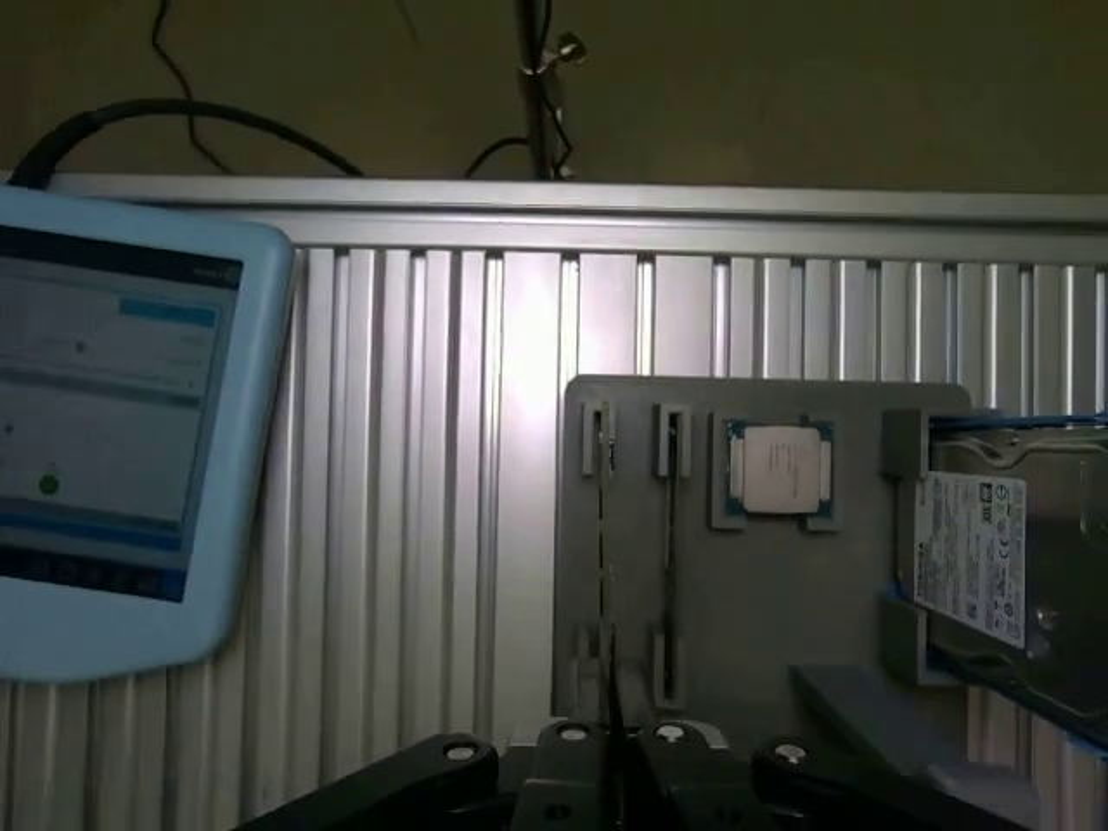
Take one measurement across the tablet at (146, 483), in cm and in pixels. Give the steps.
Real size ≈ 21.7 cm
Opposite edges: (146, 208), (146, 667)
Apparent size = 667 - 208 = 459 px
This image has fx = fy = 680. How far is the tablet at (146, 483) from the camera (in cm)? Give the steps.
Depth = focal length · real size / apparent size = 680 · 21.7 / 459 = 32.1 cm
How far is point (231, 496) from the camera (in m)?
0.316
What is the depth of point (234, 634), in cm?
35.1
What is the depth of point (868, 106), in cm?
124.0
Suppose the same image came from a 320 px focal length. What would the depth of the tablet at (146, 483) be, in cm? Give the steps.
Depth = focal length · real size / apparent size = 320 · 21.7 / 459 = 15.1 cm
